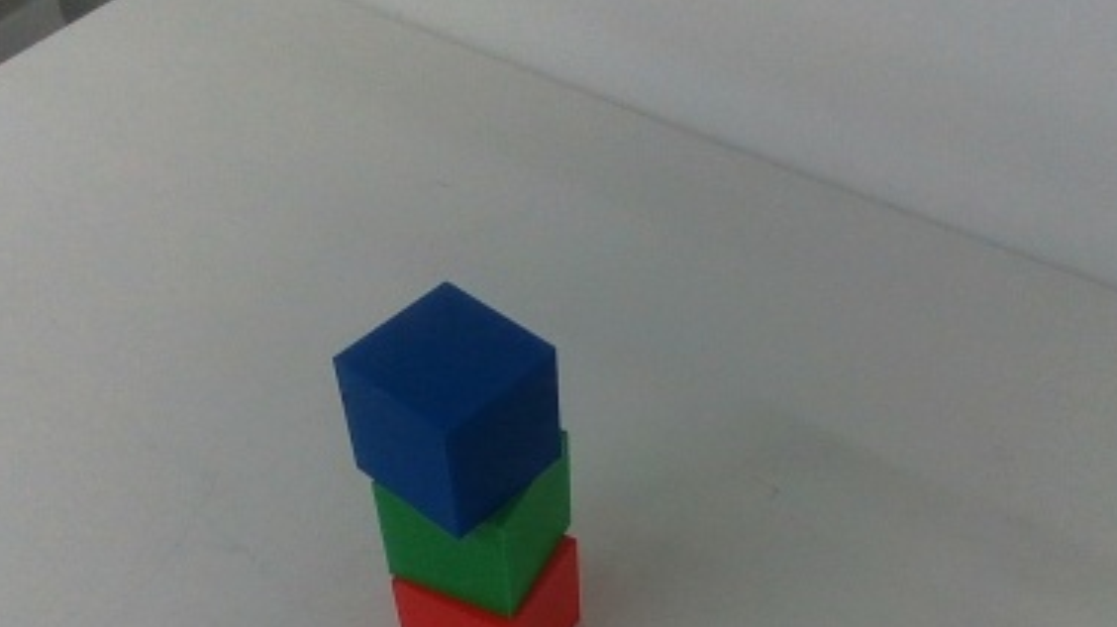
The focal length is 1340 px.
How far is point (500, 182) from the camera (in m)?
0.711
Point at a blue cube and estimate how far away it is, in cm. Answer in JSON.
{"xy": [447, 375], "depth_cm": 41.0}
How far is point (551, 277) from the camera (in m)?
0.661
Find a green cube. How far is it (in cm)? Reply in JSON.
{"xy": [479, 566], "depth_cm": 46.0}
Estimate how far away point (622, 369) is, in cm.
62.1
